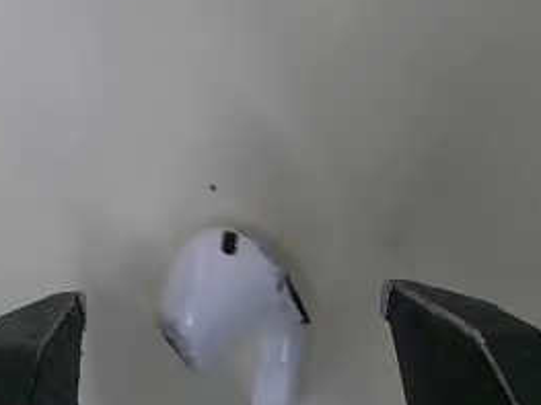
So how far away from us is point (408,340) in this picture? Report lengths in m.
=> 0.100 metres
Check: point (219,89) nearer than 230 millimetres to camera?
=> yes
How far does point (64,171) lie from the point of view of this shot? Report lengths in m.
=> 0.107 metres
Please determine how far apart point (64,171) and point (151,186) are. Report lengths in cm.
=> 1.2 centimetres
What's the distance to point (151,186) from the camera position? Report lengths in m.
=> 0.107 metres
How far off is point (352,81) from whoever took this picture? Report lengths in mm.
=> 104 millimetres
